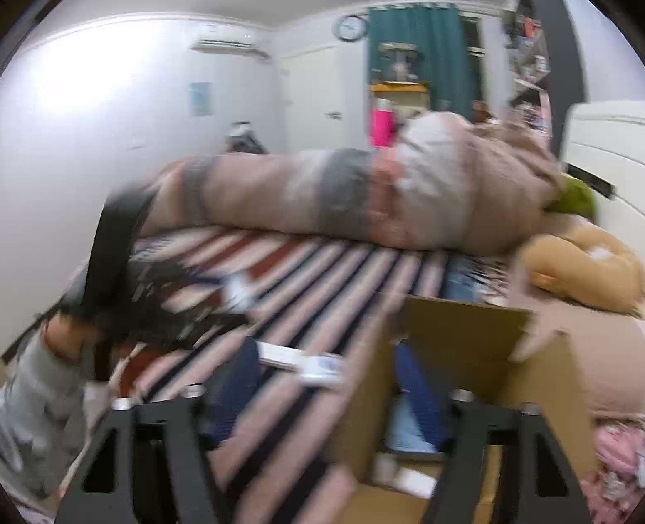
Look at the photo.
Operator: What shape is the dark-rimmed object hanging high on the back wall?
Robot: round, like a ring
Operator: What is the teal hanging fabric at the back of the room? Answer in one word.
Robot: curtain
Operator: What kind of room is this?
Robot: a bedroom
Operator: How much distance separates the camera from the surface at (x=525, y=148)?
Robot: 44.6 cm
